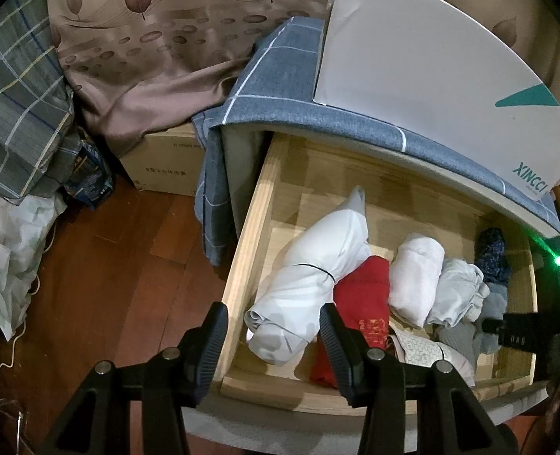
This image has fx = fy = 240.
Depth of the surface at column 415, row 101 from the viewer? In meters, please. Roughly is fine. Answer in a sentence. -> The camera sees the surface at column 415, row 101 at a depth of 0.14m.
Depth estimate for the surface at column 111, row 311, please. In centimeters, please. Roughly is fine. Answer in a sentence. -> The surface at column 111, row 311 sits 50cm from the camera.
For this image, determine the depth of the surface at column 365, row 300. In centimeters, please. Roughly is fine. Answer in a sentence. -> From the viewpoint of this photo, the surface at column 365, row 300 is 20cm away.
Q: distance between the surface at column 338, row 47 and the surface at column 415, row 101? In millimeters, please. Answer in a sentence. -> The real-world distance between the surface at column 338, row 47 and the surface at column 415, row 101 is approximately 71mm.
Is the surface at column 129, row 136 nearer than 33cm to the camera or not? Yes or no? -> no
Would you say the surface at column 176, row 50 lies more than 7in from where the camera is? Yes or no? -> yes
